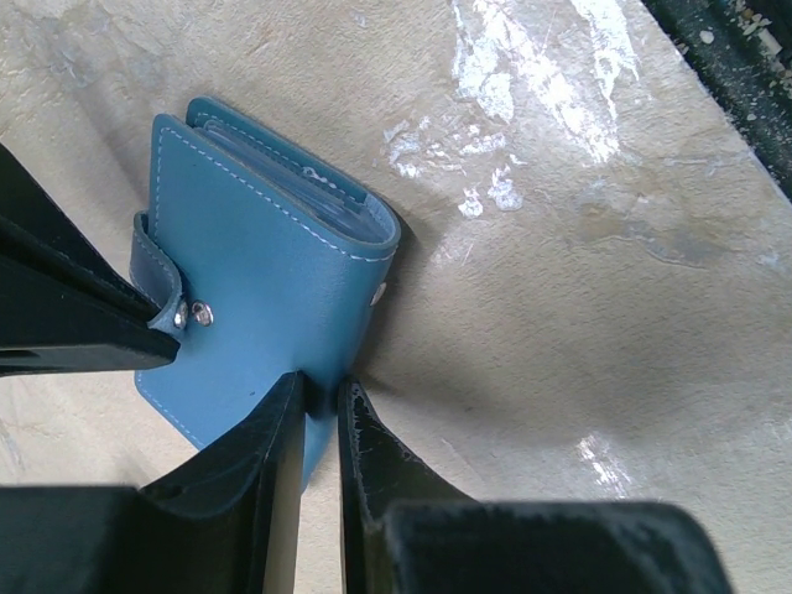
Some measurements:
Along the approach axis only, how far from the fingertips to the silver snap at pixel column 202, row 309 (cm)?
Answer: Roughly 2.2 cm
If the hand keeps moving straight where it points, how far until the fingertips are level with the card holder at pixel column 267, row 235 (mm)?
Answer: Roughly 19 mm
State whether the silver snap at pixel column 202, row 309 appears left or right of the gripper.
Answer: Left
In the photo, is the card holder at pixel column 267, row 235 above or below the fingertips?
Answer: Above
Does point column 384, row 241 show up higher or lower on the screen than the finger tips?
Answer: Higher
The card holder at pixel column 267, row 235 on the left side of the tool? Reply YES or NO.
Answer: YES
